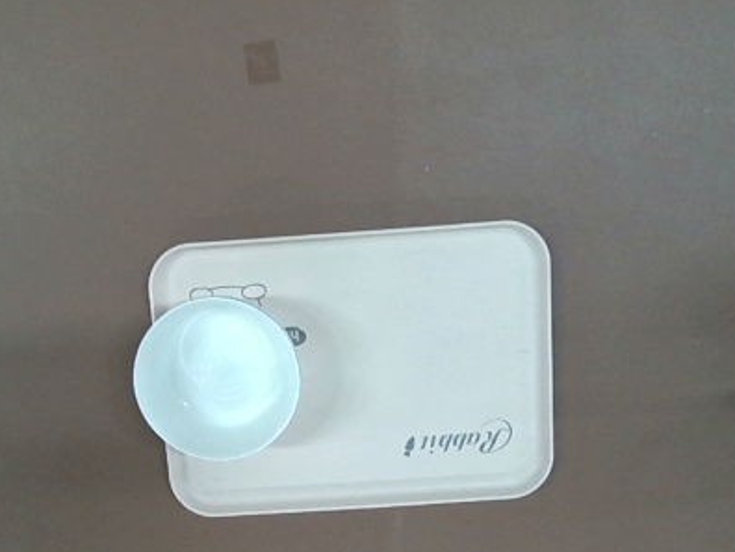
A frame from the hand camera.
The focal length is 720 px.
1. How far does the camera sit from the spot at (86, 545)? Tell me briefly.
The depth of the spot at (86, 545) is 22.1 in.
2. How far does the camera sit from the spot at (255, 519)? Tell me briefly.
The depth of the spot at (255, 519) is 22.4 in.
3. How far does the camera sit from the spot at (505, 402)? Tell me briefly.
The depth of the spot at (505, 402) is 22.6 in.
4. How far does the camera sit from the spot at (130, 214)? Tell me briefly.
The depth of the spot at (130, 214) is 21.3 in.
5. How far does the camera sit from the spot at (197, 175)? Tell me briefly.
The depth of the spot at (197, 175) is 21.3 in.
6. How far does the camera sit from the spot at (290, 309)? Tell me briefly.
The depth of the spot at (290, 309) is 21.9 in.
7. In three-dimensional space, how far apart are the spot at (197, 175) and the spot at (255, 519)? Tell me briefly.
The spot at (197, 175) and the spot at (255, 519) are 11.0 in apart.
